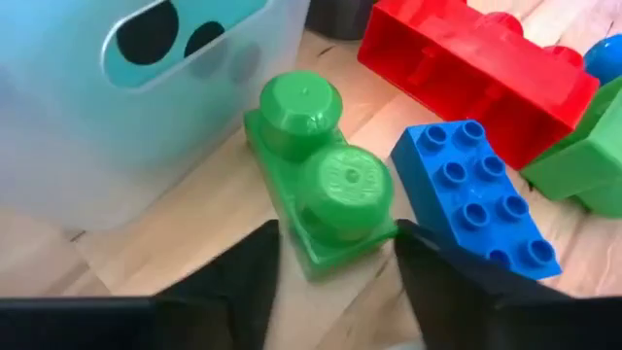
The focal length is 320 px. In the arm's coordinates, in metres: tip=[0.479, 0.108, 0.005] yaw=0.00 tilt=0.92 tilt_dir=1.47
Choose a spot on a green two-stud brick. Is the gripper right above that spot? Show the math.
Green two-stud brick: at (321, 190)
Spot straight below the gripper: (342, 232)
Error right in the picture ≈ -0.012 m
Error up in the picture ≈ -0.001 m
Picture right, in the arm's axes = (cos(yaw), sin(yaw)) = (cos(0.00), sin(0.00)) = (1.000, 0.000)
Picture up, in the arm's axes = (-sin(yaw), cos(yaw)) = (0.000, 1.000)
Move = error right * picture right + error up * picture up = -0.012 * (1.000, 0.000) + (-0.001) * (0.000, 1.000) = (-0.012, -0.001) m
New position = tip + move = (0.479, 0.108) + (-0.012, -0.001) = (0.467, 0.107) m
Distance to move = sqrt((-0.012)^2 + (-0.001)^2) = 0.012 m
Lined up (within 0.02 m)? 0.012 < 0.02, so yes
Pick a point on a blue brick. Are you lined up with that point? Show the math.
Blue brick: at (476, 198)
Spot straight below the gripper: (342, 232)
Error right in the picture ≈ 0.046 m
Error up in the picture ≈ 0.010 m
Picture right, in the arm's axes = (cos(yaw), sin(yaw)) = (cos(0.00), sin(0.00)) = (1.000, 0.000)
Picture up, in the arm's axes = (-sin(yaw), cos(yaw)) = (0.000, 1.000)
Move = error right * picture right + error up * picture up = 0.046 * (1.000, 0.000) + 0.010 * (0.000, 1.000) = (0.046, 0.010) m
New position = tip + move = (0.479, 0.108) + (0.046, 0.010) = (0.525, 0.118) m
Distance to move = sqrt(0.046^2 + 0.010^2) = 0.047 m
Lined up (within 0.02 m)? 0.047 >= 0.02, so no
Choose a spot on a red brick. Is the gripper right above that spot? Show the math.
Red brick: at (486, 68)
Spot straight below the gripper: (342, 232)
Error right in the picture ≈ 0.058 m
Error up in the picture ≈ 0.063 m
Picture right, in the arm's axes = (cos(yaw), sin(yaw)) = (cos(0.00), sin(0.00)) = (1.000, 0.000)
Picture up, in the arm's axes = (-sin(yaw), cos(yaw)) = (0.000, 1.000)
Move = error right * picture right + error up * picture up = 0.058 * (1.000, 0.000) + 0.063 * (0.000, 1.000) = (0.058, 0.063) m
New position = tip + move = (0.479, 0.108) + (0.058, 0.063) = (0.537, 0.171) m
Distance to move = sqrt(0.058^2 + 0.063^2) = 0.086 m
Lined up (within 0.02 m)? 0.086 >= 0.02, so no
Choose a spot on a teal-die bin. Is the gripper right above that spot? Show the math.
Teal-die bin: at (147, 88)
Spot straight below the gripper: (342, 232)
Error right in the picture ≈ -0.059 m
Error up in the picture ≈ 0.021 m
Picture right, in the arm's axes = (cos(yaw), sin(yaw)) = (cos(0.00), sin(0.00)) = (1.000, 0.000)
Picture up, in the arm's axes = (-sin(yaw), cos(yaw)) = (0.000, 1.000)
Move = error right * picture right + error up * picture up = -0.059 * (1.000, 0.000) + 0.021 * (0.000, 1.000) = (-0.059, 0.021) m
New position = tip + move = (0.479, 0.108) + (-0.059, 0.021) = (0.420, 0.129) m
Distance to move = sqrt((-0.059)^2 + 0.021^2) = 0.063 m
Lined up (within 0.02 m)? 0.063 >= 0.02, so no
